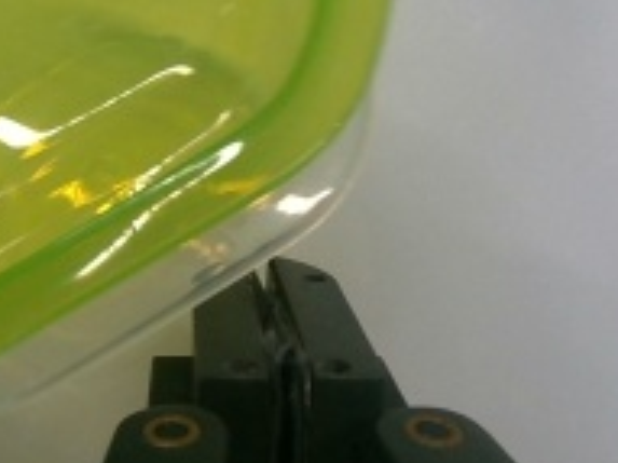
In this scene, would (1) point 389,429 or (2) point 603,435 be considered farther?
(2) point 603,435

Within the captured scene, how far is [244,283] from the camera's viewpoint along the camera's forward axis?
0.102m

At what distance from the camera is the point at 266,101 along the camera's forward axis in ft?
0.417

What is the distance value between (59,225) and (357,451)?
71 mm

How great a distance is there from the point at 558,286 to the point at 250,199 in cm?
5.7

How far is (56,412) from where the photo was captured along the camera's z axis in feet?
0.358

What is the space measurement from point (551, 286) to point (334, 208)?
4.1 centimetres

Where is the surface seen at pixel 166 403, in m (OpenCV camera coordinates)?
(-0.017, 0.021, 0.082)

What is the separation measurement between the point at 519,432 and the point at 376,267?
37 millimetres

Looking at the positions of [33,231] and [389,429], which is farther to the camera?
[33,231]

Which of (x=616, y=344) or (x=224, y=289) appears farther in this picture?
(x=616, y=344)

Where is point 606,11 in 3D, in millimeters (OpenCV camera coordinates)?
(58, -43, 153)

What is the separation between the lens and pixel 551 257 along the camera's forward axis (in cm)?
13.4

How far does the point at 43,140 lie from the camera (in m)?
0.129

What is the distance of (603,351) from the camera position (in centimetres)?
12.7

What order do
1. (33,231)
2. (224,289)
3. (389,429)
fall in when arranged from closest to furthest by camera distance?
1. (389,429)
2. (224,289)
3. (33,231)

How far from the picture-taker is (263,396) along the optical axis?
0.075m

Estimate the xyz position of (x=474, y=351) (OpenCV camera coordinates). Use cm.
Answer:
(2.8, 2.1, 12.8)

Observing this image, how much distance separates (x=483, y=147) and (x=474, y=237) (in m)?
0.019

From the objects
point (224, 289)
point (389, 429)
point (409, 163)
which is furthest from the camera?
point (409, 163)

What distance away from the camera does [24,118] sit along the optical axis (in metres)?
0.133

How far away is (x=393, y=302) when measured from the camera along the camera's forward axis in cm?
13.2

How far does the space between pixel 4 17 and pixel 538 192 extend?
0.373 feet
